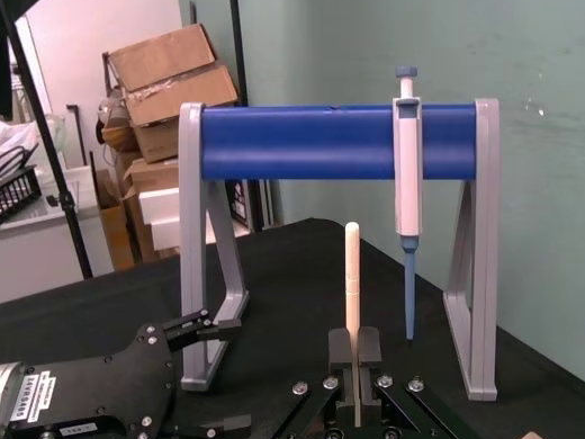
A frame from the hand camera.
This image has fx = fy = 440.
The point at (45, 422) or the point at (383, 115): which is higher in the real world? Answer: The point at (383, 115) is higher.
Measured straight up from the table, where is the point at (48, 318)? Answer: Its height is 0.000 meters.
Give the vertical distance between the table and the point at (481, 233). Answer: Its height is 0.158 meters.
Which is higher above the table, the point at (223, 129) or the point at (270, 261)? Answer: The point at (223, 129) is higher.
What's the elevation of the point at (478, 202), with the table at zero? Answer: Its height is 0.185 meters.
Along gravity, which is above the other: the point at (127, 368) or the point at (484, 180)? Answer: The point at (484, 180) is higher.
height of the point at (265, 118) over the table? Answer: Its height is 0.259 meters.
